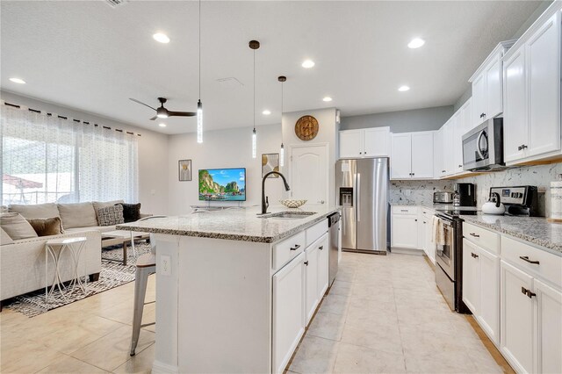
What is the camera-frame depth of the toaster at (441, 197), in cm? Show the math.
Edges: (433, 197), (453, 197)
Physical span parallel to the image plane ≈ 35.0 cm
Span in pixels = 453 - 433 = 20 px
Focal length ≈ 250 px
Depth = focal length * physical span / span in pixels = 250 * 35.0 / 20 = 437.5 cm
